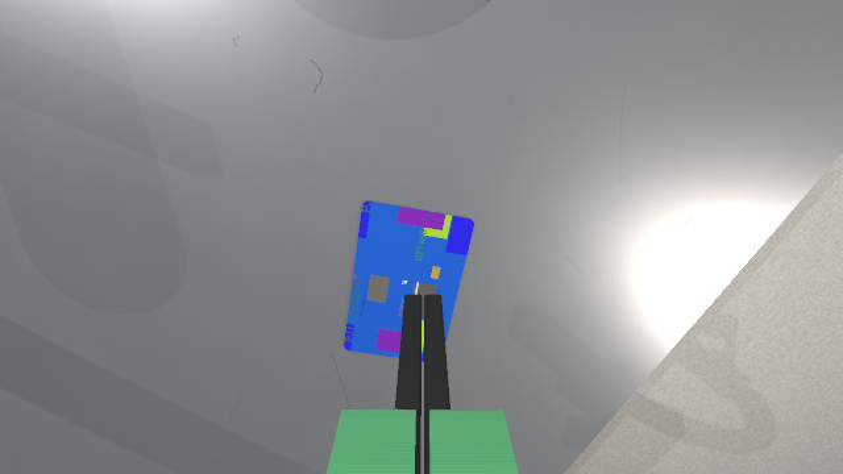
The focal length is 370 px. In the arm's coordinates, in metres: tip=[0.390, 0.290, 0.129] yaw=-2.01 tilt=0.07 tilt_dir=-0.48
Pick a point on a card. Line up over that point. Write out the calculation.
Card: at (402, 267)
Spot straight below the gripper: (422, 250)
Gap right in the picture ≈ -0.010 m
Gap up in the picture ≈ -0.009 m
Picture right, in the arm's axes = (cos(yaw), sin(yaw)) = (cos(-2.01), sin(-2.01)) = (-0.425, -0.905)
Picture up, in the arm's axes = (-sin(yaw), cos(yaw)) = (0.905, -0.425)
Move = gap right · picture right + gap up · picture up = -0.010 · (-0.425, -0.905) + (-0.009) · (0.905, -0.425) = (-0.004, 0.013) m
Target = tip + move = (0.390, 0.290) + (-0.004, 0.013) = (0.386, 0.303) m
Distance to move = √((-0.004)² + 0.013²) = 0.014 m
Lined up already (within 0.02 m)? 0.014 < 0.02, so yes
